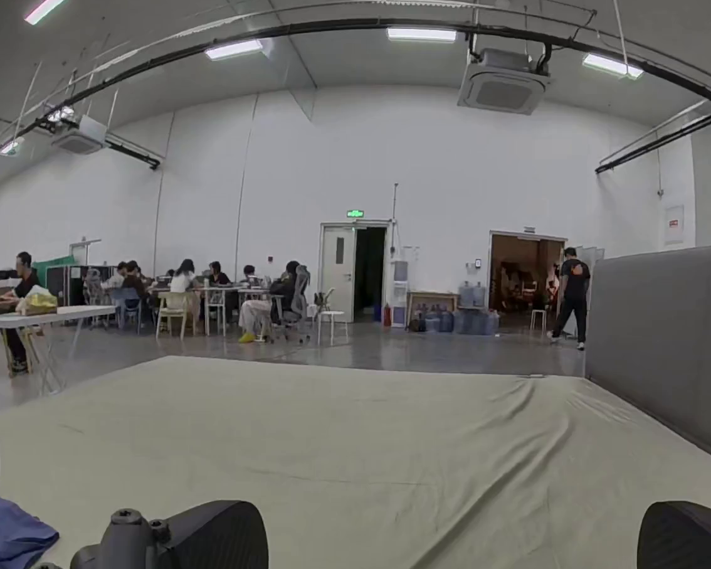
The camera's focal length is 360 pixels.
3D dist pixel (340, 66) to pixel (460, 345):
608 cm
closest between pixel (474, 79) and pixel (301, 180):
Pixel (474, 79)
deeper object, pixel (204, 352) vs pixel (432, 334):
Pixel (432, 334)
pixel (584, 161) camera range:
651 cm
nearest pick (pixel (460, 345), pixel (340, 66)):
Pixel (460, 345)
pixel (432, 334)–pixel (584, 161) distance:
517 cm
